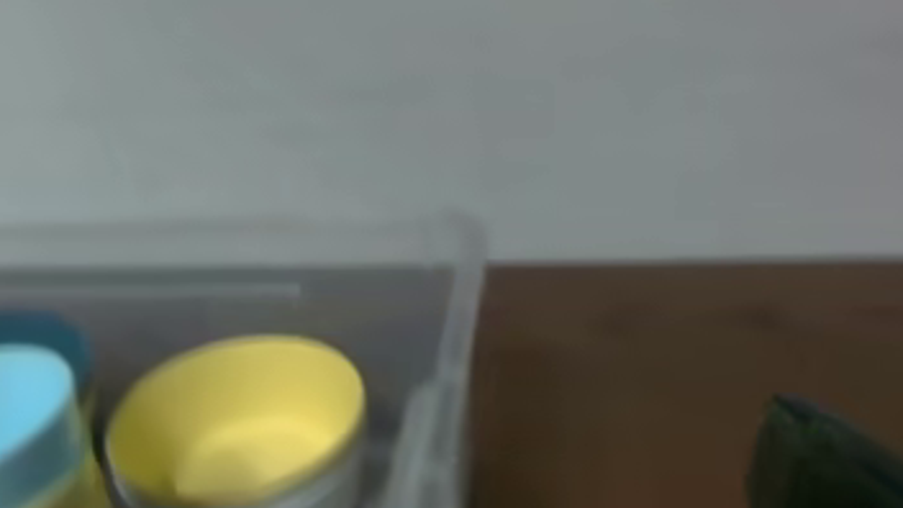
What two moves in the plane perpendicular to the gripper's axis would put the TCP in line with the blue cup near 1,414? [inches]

To line the gripper up with the blue cup near 1,414 in its own frame, it should move 4.3 inches left and 4.6 inches down.

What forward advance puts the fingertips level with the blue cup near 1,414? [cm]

Roughly 13.6 centimeters ahead of the tips.

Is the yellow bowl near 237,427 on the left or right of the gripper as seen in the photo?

That's left.

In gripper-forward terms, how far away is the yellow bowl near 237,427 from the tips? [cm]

Looks like 26.3 centimeters.

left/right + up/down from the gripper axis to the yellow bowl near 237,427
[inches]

It's 2.2 inches left and 9.4 inches down in the gripper's frame.

